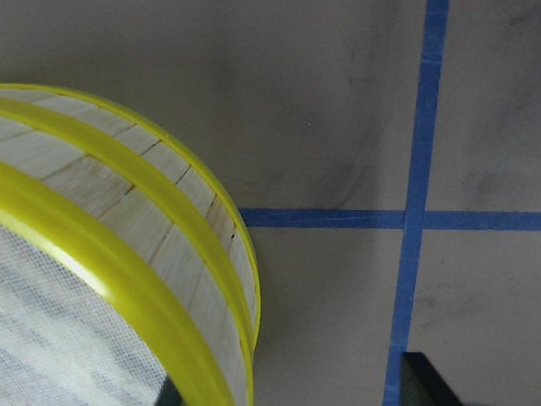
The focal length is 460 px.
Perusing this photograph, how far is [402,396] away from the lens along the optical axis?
0.153 m

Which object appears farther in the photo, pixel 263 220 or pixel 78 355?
pixel 263 220

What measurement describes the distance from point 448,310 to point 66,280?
0.193m

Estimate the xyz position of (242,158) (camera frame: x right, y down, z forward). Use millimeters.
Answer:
(-14, -22, 224)

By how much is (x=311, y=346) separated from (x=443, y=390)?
13.7cm

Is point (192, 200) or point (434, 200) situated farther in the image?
point (434, 200)

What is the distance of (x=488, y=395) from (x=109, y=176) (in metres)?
0.247

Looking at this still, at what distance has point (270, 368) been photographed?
0.858ft

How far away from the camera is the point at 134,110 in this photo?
0.217 metres

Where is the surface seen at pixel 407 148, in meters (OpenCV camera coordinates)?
(0.066, -0.026, 0.222)

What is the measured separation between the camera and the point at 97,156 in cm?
14.2

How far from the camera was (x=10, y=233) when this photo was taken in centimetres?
14.5

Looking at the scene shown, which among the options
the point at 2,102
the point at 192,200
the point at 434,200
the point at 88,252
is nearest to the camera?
the point at 88,252

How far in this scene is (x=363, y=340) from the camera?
0.837 feet

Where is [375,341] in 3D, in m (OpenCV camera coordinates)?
(0.058, 0.077, 0.255)

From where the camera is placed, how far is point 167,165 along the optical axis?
0.579 ft

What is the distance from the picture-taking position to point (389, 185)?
0.745ft

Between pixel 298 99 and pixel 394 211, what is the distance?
0.074 meters

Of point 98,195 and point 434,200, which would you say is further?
point 434,200

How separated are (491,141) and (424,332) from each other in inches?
4.25

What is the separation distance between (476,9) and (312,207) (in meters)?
0.115

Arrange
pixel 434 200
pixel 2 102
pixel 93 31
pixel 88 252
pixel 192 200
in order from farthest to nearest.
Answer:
pixel 434 200, pixel 93 31, pixel 192 200, pixel 2 102, pixel 88 252

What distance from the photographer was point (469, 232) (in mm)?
235
